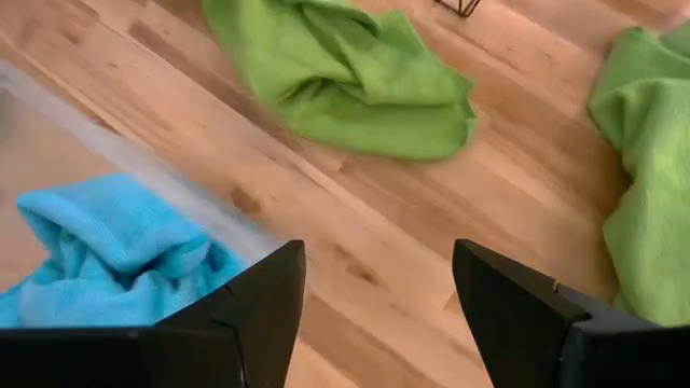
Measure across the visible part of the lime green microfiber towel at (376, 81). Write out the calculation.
Actual size ≈ 22.4 cm
Edges: (229, 52), (467, 99)
Size in pixels = √((467 − 229)² + (99 − 52)²) = 243 px
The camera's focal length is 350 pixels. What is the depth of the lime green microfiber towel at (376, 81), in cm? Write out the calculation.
Distance from the camera = focal length × actual size / size in pixels = 350 × 22.4 / 243 = 32.3 cm
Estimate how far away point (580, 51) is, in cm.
30.5
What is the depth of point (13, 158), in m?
0.381
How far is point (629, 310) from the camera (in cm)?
25.8
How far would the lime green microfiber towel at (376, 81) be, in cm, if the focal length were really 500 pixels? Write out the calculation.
Distance from the camera = focal length × actual size / size in pixels = 500 × 22.4 / 243 = 46.1 cm
